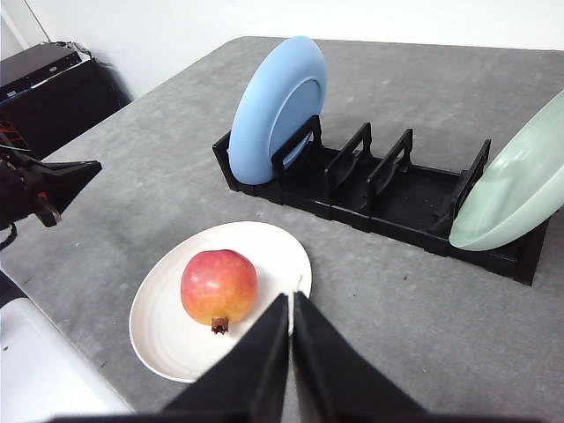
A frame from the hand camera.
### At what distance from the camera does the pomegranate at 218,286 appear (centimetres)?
37.7 centimetres

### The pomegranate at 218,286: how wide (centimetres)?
7.9 centimetres

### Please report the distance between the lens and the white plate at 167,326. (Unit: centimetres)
42.6 centimetres

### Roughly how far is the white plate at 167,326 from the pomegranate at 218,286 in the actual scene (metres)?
0.095 metres

